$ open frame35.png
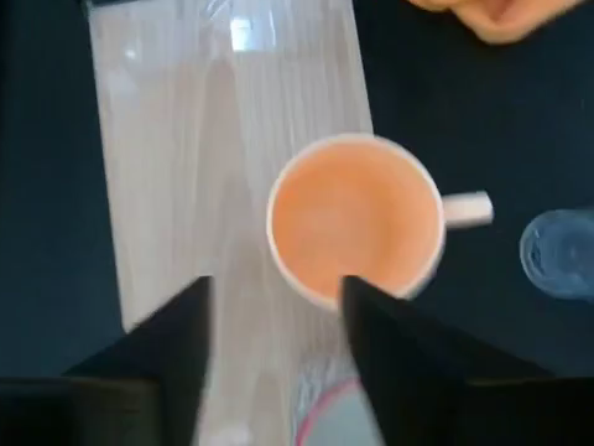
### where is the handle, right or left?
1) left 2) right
2

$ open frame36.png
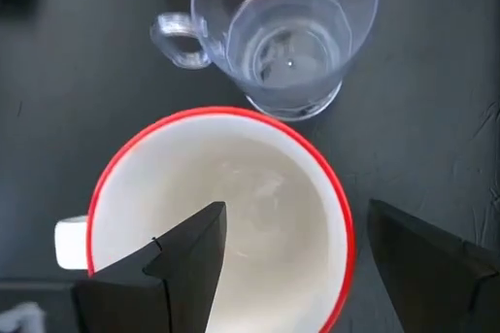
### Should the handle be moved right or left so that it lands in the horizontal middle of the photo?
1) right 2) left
1

